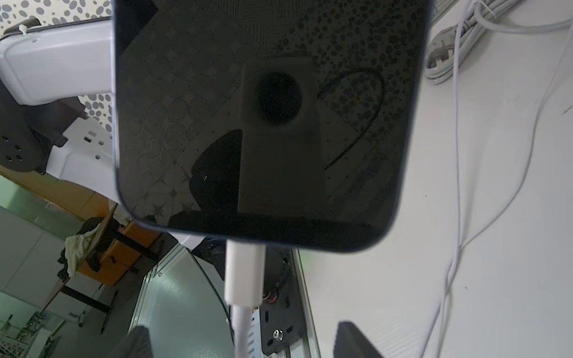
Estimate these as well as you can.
Find the difference in distance from the camera, the spot at (522, 136) versus the spot at (531, 224).
(a) 0.047 m
(b) 0.022 m
Answer:
a
How far is the spot at (545, 56) from me, looking through this camera?
(a) 0.372 m
(b) 0.210 m
(c) 0.119 m
Answer:
a
Please report the distance between the lens and the spot at (41, 155).
(a) 0.133 m
(b) 1.367 m
(c) 0.628 m
(d) 0.289 m
Answer:
d
What's the straight distance from the spot at (73, 138) over to the spot at (561, 235)?
(a) 0.313 m
(b) 0.443 m
Answer:
b
Let me know the depth of the spot at (73, 138).
(a) 0.299 m
(b) 0.547 m
(c) 1.835 m
(d) 1.002 m
Answer:
a
